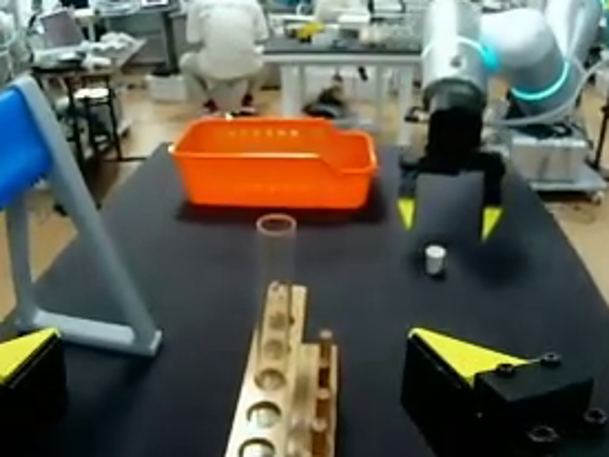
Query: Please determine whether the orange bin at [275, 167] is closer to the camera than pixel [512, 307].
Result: no
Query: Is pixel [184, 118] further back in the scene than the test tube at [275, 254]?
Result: yes
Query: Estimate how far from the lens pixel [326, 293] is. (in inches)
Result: 20.7in
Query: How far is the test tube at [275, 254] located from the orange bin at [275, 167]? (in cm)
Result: 19.8cm
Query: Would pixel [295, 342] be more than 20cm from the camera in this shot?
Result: yes
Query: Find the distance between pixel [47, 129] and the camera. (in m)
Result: 0.320m
